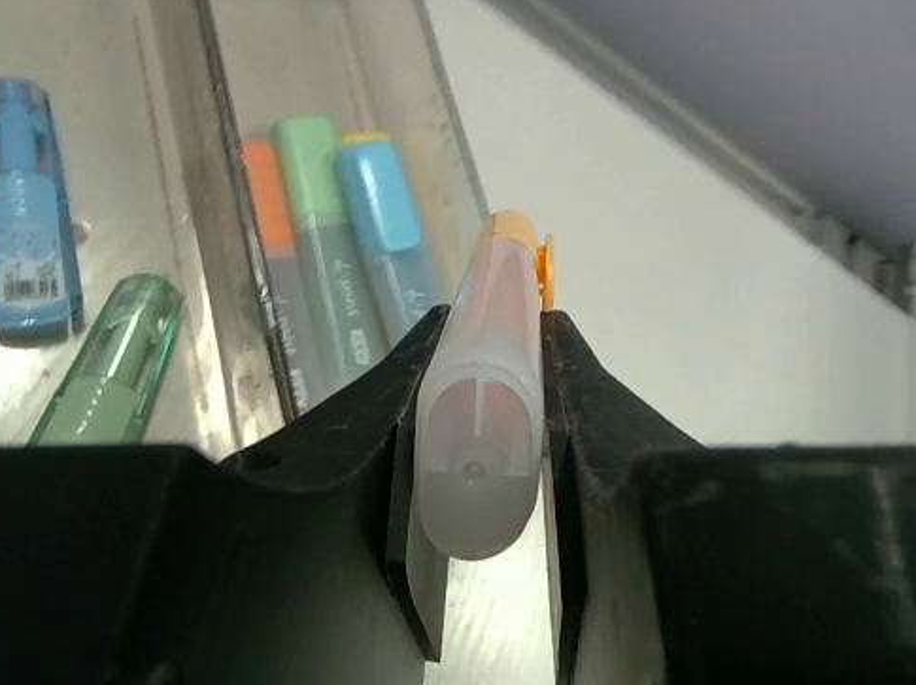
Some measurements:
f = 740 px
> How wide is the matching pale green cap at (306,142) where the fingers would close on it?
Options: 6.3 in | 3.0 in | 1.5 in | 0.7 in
0.7 in
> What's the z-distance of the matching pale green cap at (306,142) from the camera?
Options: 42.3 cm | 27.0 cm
27.0 cm
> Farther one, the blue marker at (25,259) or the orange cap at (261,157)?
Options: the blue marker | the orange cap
the orange cap
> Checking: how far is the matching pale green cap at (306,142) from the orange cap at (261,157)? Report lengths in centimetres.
1.8 cm.
